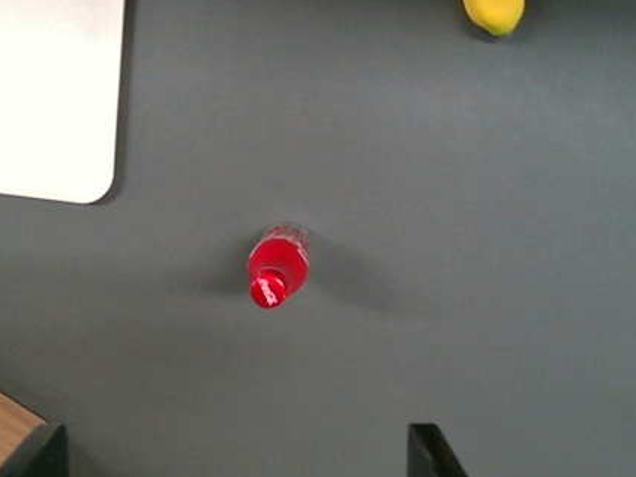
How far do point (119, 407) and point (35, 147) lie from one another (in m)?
0.308

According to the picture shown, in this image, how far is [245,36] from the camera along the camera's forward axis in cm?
57.9

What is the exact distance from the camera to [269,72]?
58.5 centimetres

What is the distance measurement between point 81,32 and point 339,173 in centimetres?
30.5

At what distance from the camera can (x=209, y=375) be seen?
642 mm

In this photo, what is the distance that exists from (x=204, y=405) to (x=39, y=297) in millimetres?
224

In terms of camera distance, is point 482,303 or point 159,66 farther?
point 482,303

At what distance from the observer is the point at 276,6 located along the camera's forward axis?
0.574 metres

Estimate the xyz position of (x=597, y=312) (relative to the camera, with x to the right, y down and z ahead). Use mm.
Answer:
(289, 77, 624)

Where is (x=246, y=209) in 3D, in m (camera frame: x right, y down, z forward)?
(-0.076, -0.031, 0.610)

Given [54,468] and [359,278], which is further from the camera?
[359,278]

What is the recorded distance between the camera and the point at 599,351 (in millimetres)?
631

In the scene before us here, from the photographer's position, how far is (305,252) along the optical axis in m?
0.551

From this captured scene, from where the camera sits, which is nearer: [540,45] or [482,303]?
[540,45]

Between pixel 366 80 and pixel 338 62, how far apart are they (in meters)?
0.034

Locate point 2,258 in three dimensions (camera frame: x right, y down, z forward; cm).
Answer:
(-35.6, 2.3, 62.2)

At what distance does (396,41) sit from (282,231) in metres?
0.220

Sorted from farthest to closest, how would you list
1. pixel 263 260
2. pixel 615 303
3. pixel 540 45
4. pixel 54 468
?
pixel 615 303
pixel 540 45
pixel 263 260
pixel 54 468

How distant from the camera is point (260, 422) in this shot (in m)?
0.651

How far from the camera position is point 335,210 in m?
0.609

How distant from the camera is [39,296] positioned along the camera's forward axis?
0.629 m

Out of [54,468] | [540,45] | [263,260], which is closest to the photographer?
[54,468]

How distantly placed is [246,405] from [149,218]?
23.7 centimetres
